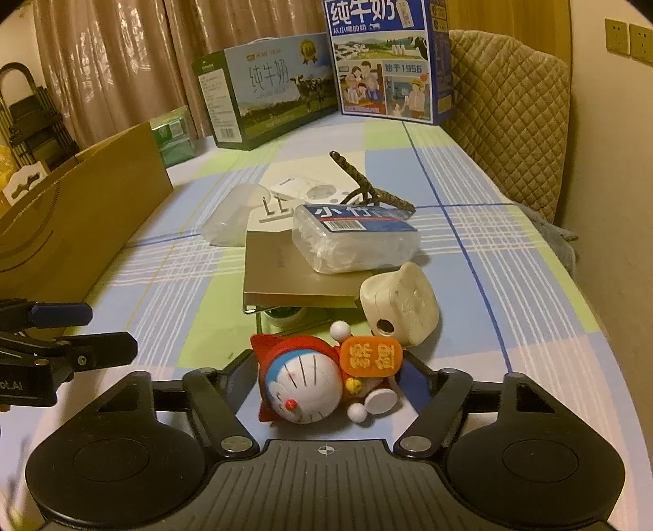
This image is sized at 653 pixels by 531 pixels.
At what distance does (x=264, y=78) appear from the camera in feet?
1.502

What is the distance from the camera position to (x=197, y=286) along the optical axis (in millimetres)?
258

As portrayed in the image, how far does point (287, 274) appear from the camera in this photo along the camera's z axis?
0.195 m

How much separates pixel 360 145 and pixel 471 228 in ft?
0.848

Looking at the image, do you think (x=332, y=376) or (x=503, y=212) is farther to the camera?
(x=503, y=212)

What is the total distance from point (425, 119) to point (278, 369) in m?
0.538

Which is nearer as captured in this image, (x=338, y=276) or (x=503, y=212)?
(x=338, y=276)

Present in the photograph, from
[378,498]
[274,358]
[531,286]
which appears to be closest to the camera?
[378,498]

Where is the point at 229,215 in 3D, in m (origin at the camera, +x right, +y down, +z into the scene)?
(-0.104, -0.072, 0.311)

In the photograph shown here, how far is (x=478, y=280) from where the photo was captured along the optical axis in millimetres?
211

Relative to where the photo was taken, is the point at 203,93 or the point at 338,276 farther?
the point at 203,93

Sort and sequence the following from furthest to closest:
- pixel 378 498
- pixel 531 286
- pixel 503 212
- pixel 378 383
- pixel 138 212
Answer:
1. pixel 138 212
2. pixel 503 212
3. pixel 531 286
4. pixel 378 383
5. pixel 378 498

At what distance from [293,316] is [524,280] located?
0.179m

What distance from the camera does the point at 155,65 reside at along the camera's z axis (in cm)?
109.5

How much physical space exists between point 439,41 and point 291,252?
488 mm

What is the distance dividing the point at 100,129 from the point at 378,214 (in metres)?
1.946

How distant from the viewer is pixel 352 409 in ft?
0.471

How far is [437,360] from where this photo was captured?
171 millimetres

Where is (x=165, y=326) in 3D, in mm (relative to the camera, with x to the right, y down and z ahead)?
(-134, 36, 227)

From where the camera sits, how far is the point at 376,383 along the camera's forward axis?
0.145 meters

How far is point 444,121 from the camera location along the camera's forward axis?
54.9 cm

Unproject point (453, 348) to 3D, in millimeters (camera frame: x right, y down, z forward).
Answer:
(79, 41, 175)

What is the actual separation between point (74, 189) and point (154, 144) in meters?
0.174
